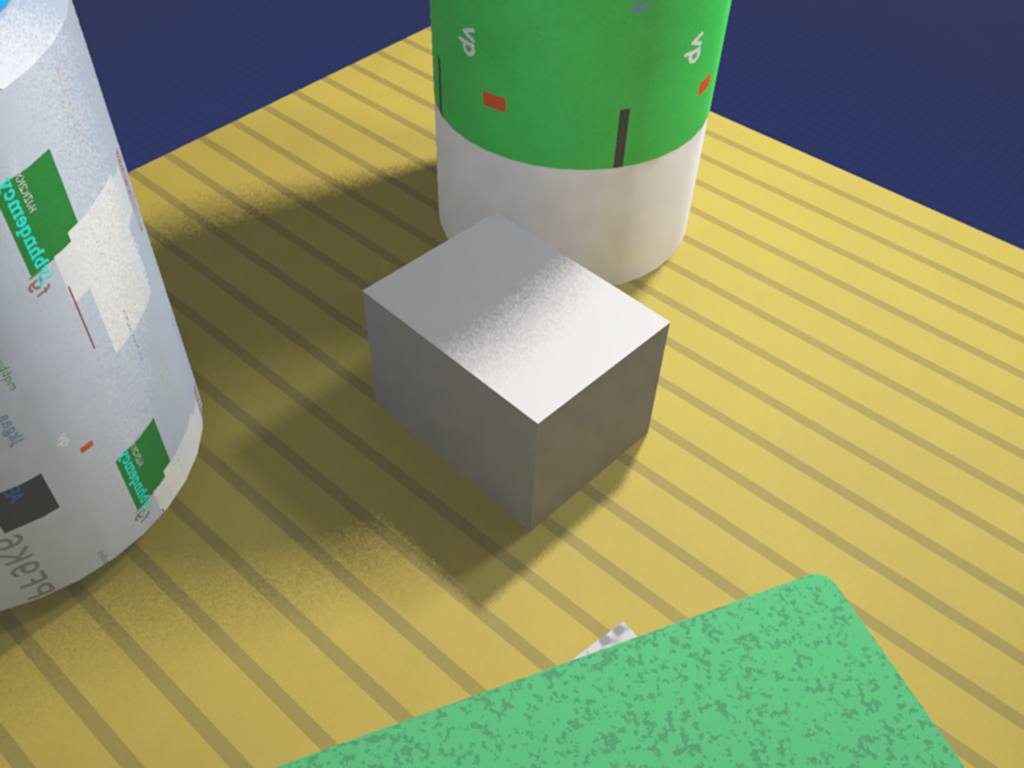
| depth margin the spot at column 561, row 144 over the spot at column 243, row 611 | 36 millimeters. |
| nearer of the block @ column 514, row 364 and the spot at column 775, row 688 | The spot at column 775, row 688. |
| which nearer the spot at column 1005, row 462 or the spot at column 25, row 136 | The spot at column 25, row 136. |
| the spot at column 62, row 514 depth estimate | 180 millimeters. |
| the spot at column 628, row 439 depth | 225 millimeters. |
